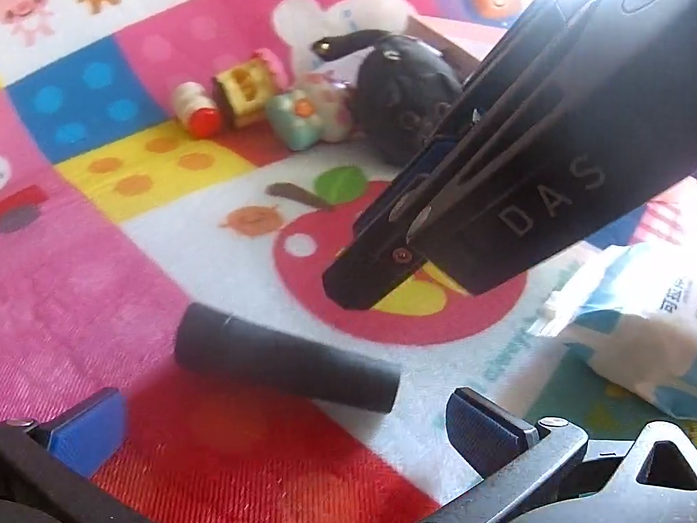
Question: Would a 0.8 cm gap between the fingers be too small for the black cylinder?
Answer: Yep

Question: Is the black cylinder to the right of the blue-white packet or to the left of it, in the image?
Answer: Left

